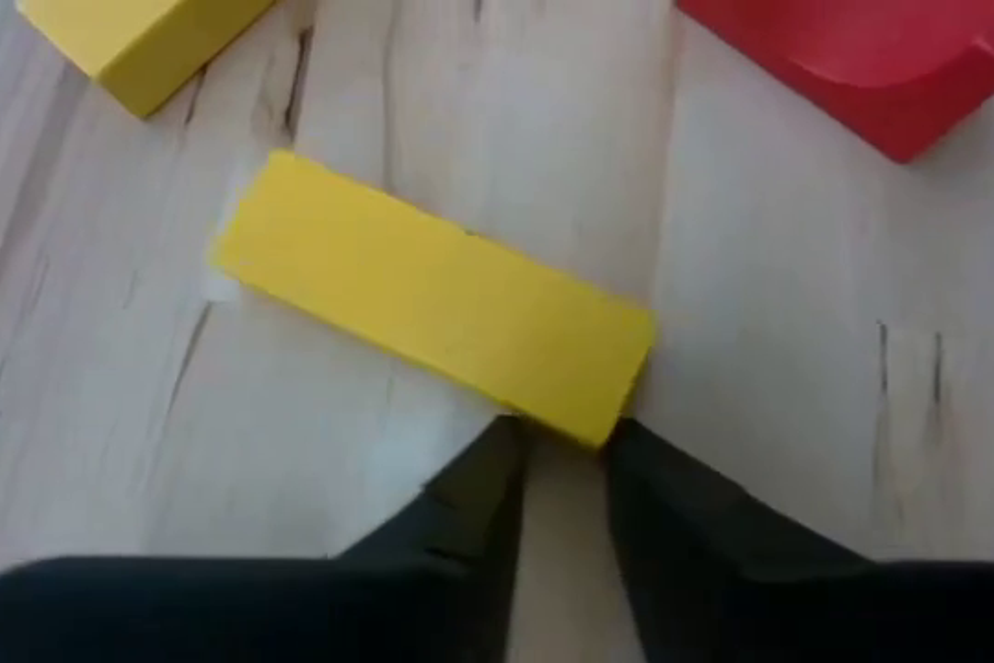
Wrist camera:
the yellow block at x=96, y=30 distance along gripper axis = 1.0 centimetres.
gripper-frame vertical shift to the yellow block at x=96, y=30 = Up: 7.0 centimetres.
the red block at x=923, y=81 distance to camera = 8.5 centimetres.
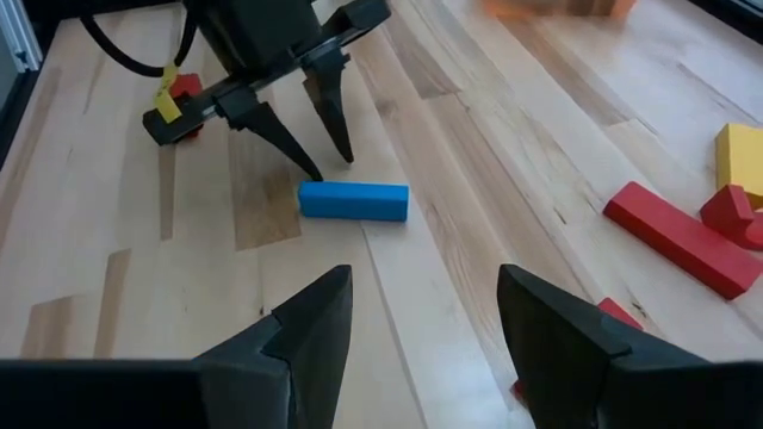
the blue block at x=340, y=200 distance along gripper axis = 16.0 centimetres.
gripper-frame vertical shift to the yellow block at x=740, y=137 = Up: 0.8 centimetres.
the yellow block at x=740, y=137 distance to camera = 29.8 centimetres.
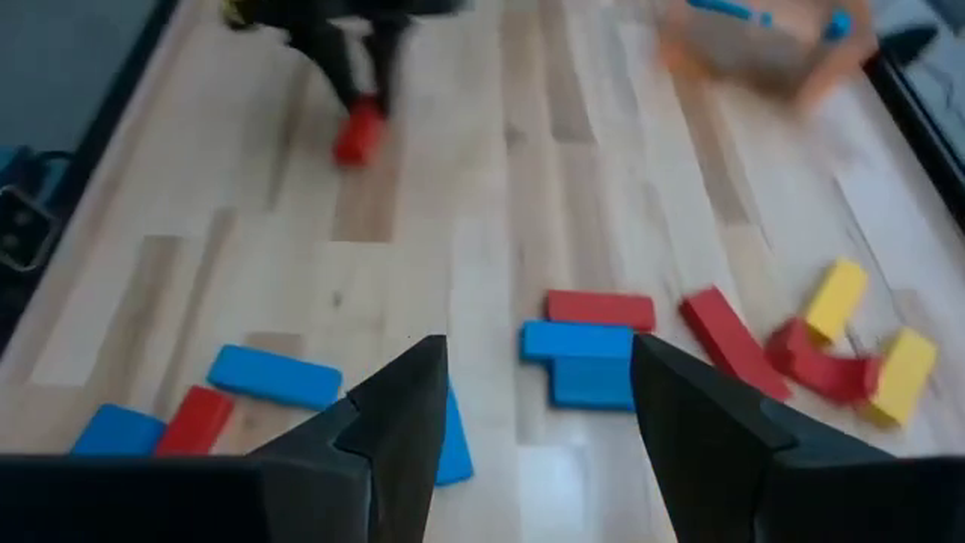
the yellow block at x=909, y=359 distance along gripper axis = 20.3 centimetres.
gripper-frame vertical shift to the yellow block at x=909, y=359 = Down: 12.1 centimetres.
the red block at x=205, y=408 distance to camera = 28.0 centimetres.
